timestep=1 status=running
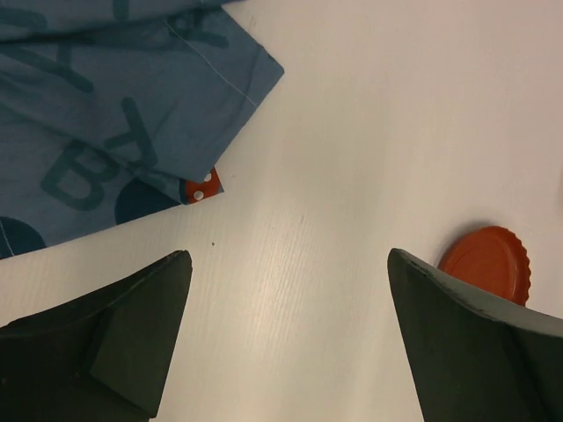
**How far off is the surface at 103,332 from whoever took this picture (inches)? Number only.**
3.2

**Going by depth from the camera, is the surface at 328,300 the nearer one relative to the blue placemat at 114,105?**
no

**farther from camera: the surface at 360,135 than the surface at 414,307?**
yes

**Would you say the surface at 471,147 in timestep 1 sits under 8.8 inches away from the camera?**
no

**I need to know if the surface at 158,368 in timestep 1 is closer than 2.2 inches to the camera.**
no

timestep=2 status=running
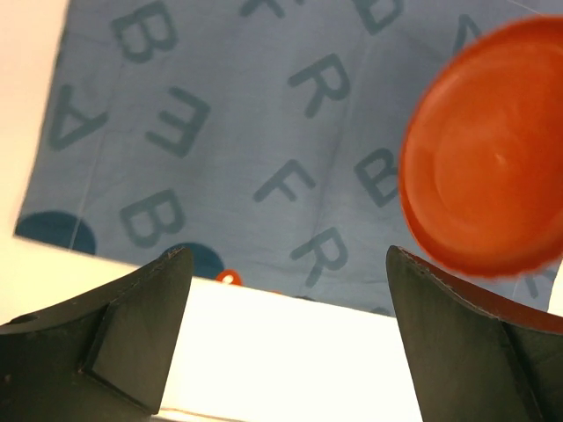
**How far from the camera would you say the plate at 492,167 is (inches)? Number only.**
9.9

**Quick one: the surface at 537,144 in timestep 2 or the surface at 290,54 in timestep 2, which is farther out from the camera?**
surface at 290,54 in timestep 2

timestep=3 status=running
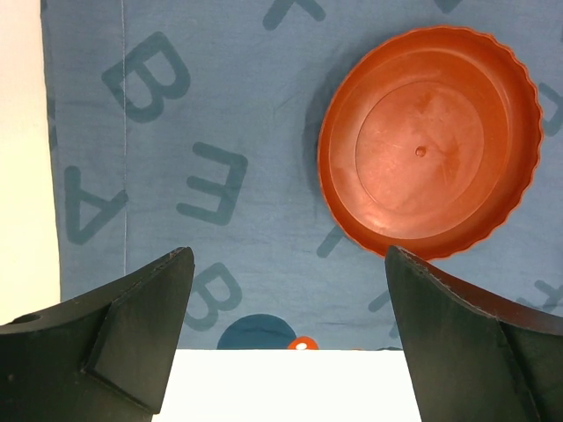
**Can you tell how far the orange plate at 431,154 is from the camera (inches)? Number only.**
10.8

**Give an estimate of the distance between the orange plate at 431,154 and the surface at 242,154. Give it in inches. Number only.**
5.9

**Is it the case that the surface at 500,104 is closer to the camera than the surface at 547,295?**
yes

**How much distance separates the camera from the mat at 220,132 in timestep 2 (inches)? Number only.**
13.2

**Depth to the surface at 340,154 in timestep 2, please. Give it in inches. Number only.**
14.0

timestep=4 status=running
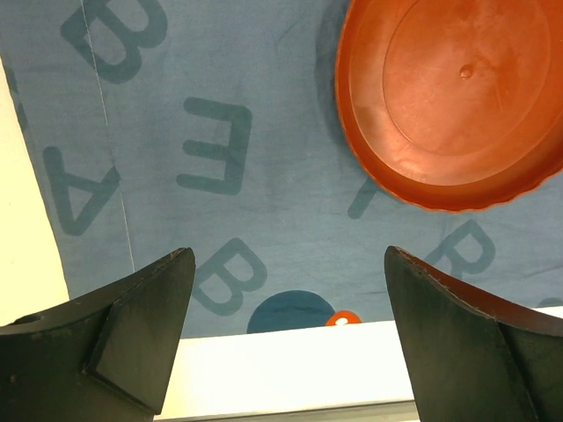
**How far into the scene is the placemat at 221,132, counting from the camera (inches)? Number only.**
8.5

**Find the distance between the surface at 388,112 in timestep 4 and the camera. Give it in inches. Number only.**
8.6

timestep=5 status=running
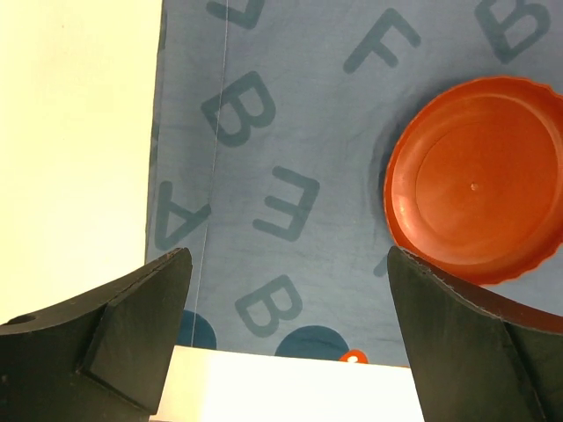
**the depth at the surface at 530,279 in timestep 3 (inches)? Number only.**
12.4

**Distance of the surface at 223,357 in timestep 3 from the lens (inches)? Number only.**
12.0

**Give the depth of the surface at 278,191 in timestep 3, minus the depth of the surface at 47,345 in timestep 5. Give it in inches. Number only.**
8.2

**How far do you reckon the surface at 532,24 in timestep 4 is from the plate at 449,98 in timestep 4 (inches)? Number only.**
2.4

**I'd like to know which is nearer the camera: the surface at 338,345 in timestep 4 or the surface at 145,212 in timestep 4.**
surface at 145,212 in timestep 4

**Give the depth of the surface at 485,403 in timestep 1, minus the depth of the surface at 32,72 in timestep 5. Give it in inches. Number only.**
-7.7

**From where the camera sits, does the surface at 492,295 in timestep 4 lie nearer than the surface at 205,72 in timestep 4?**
yes

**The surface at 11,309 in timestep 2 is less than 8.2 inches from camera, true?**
no

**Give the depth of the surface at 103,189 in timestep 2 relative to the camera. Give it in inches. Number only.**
12.8

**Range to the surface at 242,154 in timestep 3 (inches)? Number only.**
10.2

